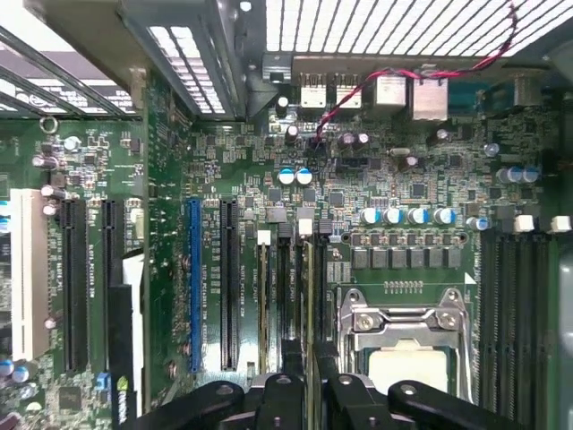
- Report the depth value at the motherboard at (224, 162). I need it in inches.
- The range from the camera to the motherboard at (224, 162) is 7.6in.
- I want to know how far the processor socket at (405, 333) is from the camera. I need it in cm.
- Seen from the camera, the processor socket at (405, 333) lies at a depth of 19.1cm.
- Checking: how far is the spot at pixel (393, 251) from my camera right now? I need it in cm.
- The spot at pixel (393, 251) is at a depth of 19.1cm.
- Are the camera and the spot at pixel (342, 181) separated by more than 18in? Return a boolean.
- false
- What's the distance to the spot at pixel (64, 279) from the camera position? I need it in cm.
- The spot at pixel (64, 279) has a depth from the camera of 18.4cm.
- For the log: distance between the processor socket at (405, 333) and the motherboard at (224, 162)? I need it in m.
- From the processor socket at (405, 333) to the motherboard at (224, 162) it is 0.134m.
